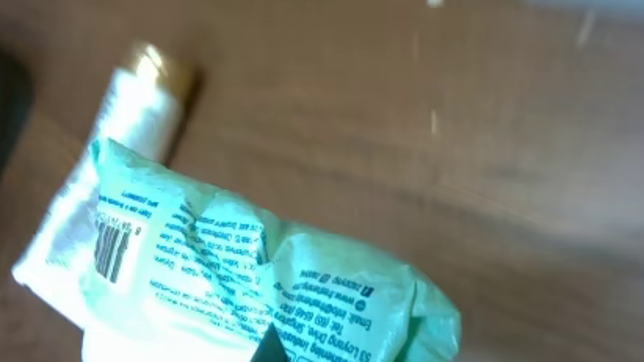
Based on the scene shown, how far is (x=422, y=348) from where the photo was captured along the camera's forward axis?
79 millimetres

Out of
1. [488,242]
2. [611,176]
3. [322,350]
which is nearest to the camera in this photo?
[322,350]

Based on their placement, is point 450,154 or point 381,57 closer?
point 450,154

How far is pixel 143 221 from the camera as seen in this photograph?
10.7cm

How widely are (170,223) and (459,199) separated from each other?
0.199 metres

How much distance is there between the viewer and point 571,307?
237 mm

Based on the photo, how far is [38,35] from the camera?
21.21 inches

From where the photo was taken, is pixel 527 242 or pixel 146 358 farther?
pixel 527 242

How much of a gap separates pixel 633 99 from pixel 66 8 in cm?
52.0

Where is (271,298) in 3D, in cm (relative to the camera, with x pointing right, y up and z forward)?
(-0.8, -2.0, 8.7)

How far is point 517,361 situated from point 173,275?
20.2 centimetres

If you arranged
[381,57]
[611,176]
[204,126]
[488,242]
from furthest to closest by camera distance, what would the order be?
[204,126], [381,57], [488,242], [611,176]

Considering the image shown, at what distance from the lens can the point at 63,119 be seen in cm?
48.4

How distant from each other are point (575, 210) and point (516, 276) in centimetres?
4.3

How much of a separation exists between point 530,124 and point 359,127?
3.94 inches

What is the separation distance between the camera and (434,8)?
0.300m

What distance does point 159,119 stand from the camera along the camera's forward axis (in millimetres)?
370

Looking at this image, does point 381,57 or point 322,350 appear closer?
point 322,350

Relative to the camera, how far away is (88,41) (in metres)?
0.486

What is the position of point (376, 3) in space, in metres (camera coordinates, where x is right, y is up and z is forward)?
(0.035, 0.114, 0.322)

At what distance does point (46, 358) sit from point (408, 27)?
392mm

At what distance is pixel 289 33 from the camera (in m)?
0.356

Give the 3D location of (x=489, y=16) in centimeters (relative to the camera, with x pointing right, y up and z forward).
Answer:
(9.5, 9.3, 28.2)
